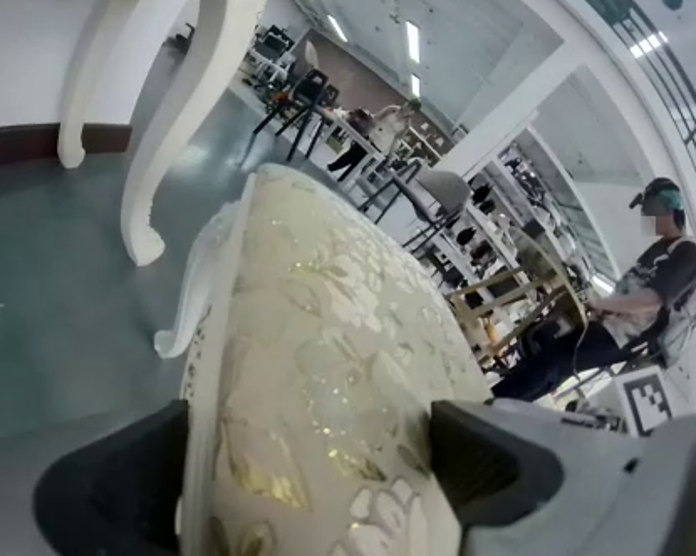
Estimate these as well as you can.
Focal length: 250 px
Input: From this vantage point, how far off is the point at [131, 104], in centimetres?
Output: About 49 centimetres
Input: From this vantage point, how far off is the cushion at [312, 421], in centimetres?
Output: About 8 centimetres
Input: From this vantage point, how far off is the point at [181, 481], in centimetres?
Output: About 6 centimetres
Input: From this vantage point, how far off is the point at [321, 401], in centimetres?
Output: About 9 centimetres
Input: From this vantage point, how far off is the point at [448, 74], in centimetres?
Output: About 382 centimetres
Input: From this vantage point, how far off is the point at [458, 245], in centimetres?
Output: About 286 centimetres
